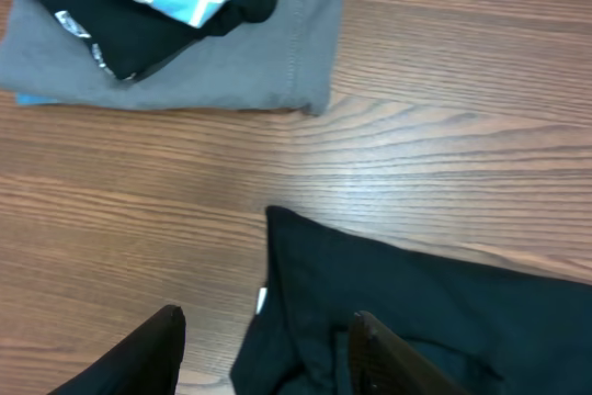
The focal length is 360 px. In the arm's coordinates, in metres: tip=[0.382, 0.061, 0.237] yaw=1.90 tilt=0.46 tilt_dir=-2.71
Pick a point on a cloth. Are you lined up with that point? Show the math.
Cloth: at (514, 330)
Spot straight below the gripper: (280, 235)
Gap right in the picture ≈ 0.211 m
Gap up in the picture ≈ -0.083 m
Picture right, in the arm's axes = (cos(yaw), sin(yaw)) = (cos(1.90), sin(1.90)) = (-0.323, 0.946)
Picture up, in the arm's axes = (-sin(yaw), cos(yaw)) = (-0.946, -0.323)
Move = gap right * picture right + gap up * picture up = 0.211 * (-0.323, 0.946) + (-0.083) * (-0.946, -0.323) = (0.010, 0.226) m
Goal = tip + move = (0.382, 0.061) + (0.010, 0.226) = (0.392, 0.287) m
Length of the move = sqrt(0.010^2 + 0.226^2) = 0.226 m
Lined up (within 0.02 m)? 0.226 >= 0.02, so no
